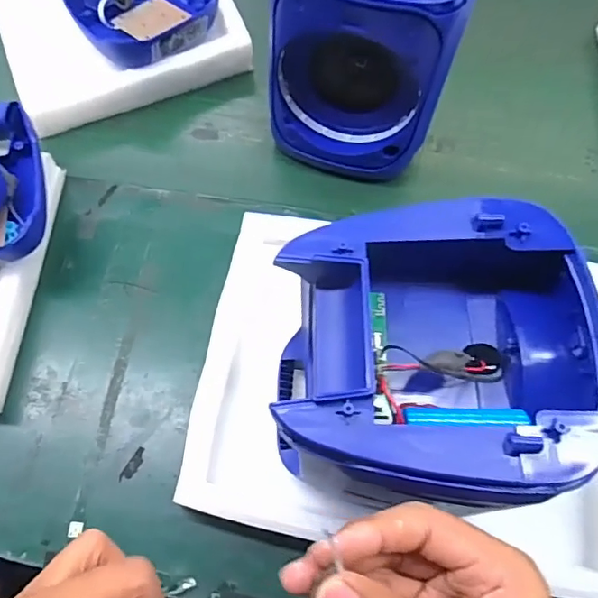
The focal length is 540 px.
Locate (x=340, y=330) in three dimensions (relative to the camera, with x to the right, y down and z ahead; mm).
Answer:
(23, 19, 319)

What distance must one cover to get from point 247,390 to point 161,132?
0.40 m

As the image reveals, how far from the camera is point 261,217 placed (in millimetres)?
547

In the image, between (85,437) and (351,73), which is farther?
(351,73)

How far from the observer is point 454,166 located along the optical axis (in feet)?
2.15

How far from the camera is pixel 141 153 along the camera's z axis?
71.4cm

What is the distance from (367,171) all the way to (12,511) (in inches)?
19.65

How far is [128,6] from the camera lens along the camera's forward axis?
673 millimetres

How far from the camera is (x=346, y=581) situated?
0.734 feet

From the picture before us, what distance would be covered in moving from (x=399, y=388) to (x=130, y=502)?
27.2 cm

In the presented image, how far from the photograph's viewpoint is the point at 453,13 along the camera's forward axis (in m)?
0.46

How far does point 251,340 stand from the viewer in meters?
0.52

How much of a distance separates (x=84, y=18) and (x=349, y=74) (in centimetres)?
36.2

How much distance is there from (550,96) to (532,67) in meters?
0.05

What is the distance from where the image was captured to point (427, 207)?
33.7 cm

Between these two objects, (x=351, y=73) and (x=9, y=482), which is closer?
(x=9, y=482)

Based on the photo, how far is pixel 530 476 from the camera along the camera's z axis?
10.69 inches

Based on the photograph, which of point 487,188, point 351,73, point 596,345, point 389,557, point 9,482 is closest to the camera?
point 389,557

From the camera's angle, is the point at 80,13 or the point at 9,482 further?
the point at 80,13

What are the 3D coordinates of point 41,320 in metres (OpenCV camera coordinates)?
(-0.271, 0.023, 0.537)

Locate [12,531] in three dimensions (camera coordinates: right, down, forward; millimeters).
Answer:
(-255, 206, 448)

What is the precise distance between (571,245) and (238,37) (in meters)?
0.52

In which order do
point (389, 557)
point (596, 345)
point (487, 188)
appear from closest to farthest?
point (389, 557) < point (596, 345) < point (487, 188)
